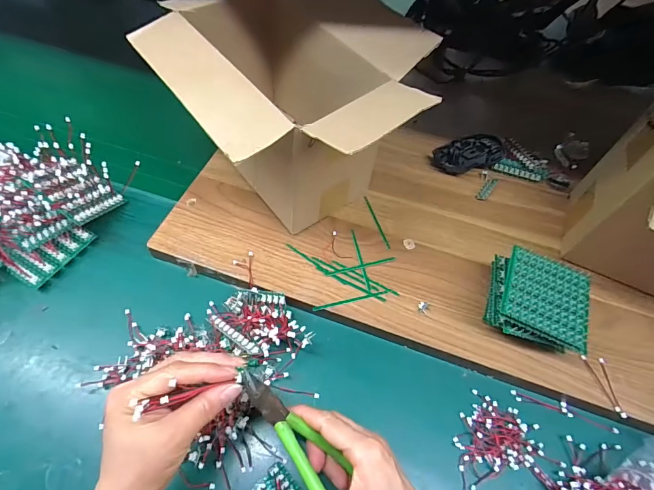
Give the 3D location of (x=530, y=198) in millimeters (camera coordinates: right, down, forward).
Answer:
(282, -64, 514)

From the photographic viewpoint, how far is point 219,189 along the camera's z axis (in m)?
0.497

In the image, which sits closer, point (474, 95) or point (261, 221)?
point (261, 221)

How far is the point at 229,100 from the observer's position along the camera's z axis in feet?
1.128

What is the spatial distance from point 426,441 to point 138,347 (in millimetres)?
313

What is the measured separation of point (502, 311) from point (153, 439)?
0.315 meters

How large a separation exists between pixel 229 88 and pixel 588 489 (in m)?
0.491

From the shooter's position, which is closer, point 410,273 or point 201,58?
point 201,58

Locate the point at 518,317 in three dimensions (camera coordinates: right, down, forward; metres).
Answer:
(0.183, 0.069, 0.354)

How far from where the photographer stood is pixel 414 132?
0.593m

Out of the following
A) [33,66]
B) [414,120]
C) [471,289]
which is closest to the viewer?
[471,289]

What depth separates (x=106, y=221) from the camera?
1.588 ft

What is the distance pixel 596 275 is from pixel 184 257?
50.0cm

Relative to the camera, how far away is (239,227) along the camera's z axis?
1.532 feet

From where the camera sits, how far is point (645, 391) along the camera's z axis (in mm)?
377

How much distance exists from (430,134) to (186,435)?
0.523 metres

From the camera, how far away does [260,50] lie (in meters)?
0.525

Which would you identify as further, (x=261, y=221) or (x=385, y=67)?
(x=261, y=221)

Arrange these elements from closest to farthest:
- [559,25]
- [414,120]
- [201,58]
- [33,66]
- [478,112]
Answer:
[201,58]
[414,120]
[478,112]
[559,25]
[33,66]

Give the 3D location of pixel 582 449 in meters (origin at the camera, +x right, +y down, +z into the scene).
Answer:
(0.253, 0.203, 0.368)

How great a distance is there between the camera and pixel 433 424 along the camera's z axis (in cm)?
38.0

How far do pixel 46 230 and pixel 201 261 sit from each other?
0.188 m

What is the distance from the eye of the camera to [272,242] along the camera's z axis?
1.496ft
